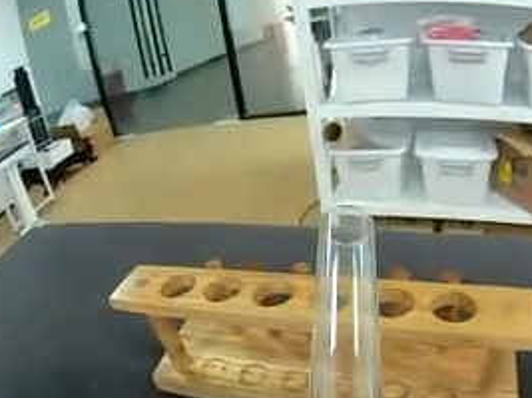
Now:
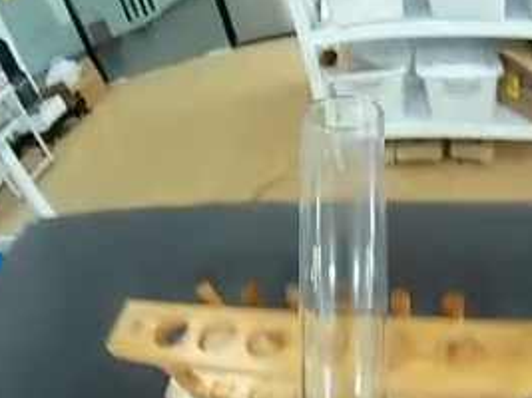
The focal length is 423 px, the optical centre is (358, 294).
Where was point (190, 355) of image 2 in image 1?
[195, 302]
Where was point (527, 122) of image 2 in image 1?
[516, 207]
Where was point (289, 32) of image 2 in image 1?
[297, 111]
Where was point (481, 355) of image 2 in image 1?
[476, 309]
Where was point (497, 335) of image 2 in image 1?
[491, 295]
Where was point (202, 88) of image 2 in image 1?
[207, 154]
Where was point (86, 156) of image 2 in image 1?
[87, 200]
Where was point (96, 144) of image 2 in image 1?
[98, 191]
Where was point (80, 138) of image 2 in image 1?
[83, 183]
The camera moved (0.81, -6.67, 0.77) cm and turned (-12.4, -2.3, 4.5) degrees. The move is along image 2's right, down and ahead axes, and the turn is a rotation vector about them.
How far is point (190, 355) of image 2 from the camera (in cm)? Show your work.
Match in image 1: (195, 302)
Lens distortion: too large to triangulate
Depth by eye ≈ 20.5 cm
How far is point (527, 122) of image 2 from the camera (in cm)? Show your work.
Match in image 1: (516, 207)
Lens distortion: too large to triangulate
Depth by eye ≈ 139.8 cm
